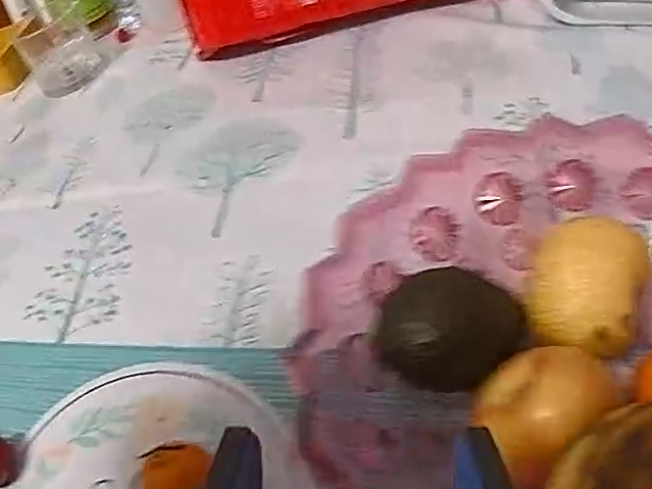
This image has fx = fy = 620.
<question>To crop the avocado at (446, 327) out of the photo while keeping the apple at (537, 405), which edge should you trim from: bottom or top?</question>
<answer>Top.</answer>
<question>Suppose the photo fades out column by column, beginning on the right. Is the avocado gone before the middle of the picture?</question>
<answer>Yes.</answer>
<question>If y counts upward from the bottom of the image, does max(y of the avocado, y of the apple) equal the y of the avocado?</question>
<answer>Yes.</answer>
